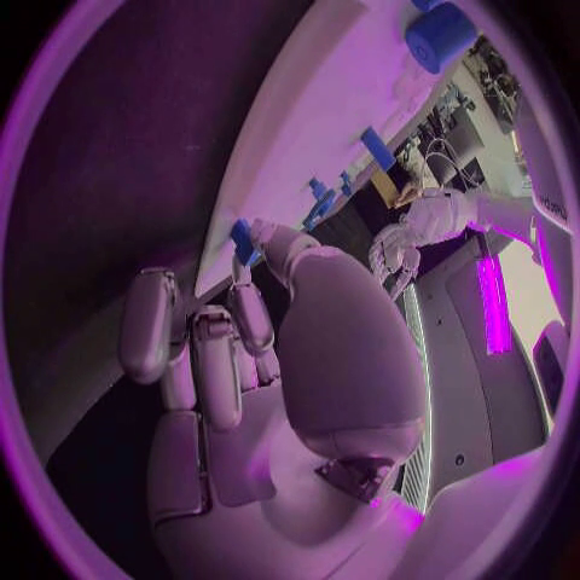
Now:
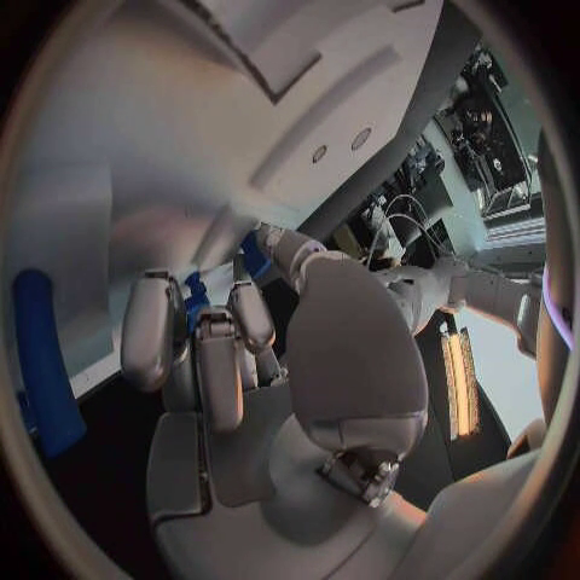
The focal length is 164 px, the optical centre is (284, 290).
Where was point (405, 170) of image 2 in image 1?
[435, 113]
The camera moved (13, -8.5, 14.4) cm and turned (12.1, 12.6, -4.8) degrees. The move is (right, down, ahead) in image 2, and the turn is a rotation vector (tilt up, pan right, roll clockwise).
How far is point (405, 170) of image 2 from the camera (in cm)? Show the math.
In image 1: (435, 113)
Lens distortion: too large to triangulate
Estimated depth ~ 45.0 cm
